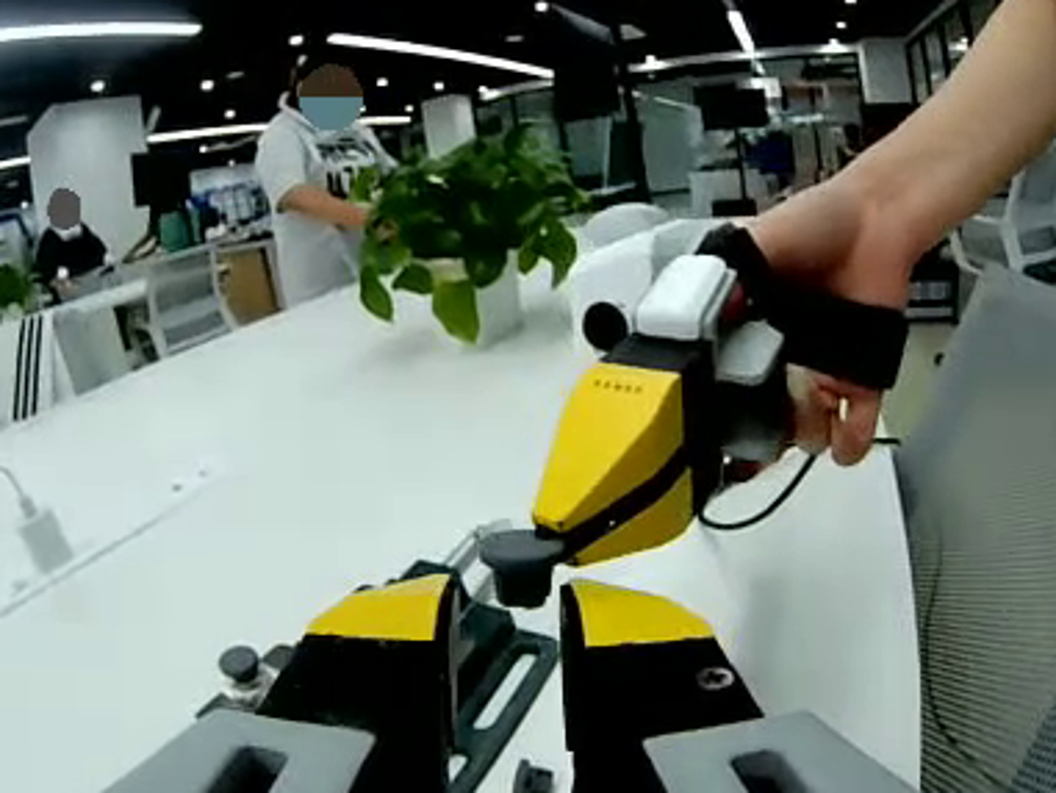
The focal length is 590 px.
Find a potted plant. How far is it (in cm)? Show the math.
Pixel: (467, 220)
Endpoints: (362, 274), (560, 218)
Apparent span = √((560 − 362)² + (274 − 218)²) = 206 px
True span ≈ 28.8 cm
Distance = focal length × true span / apparent span = 590 × 28.8 / 206 = 82.5 cm
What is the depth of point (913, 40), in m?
4.13
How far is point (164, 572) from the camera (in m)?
0.37
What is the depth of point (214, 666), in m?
0.28
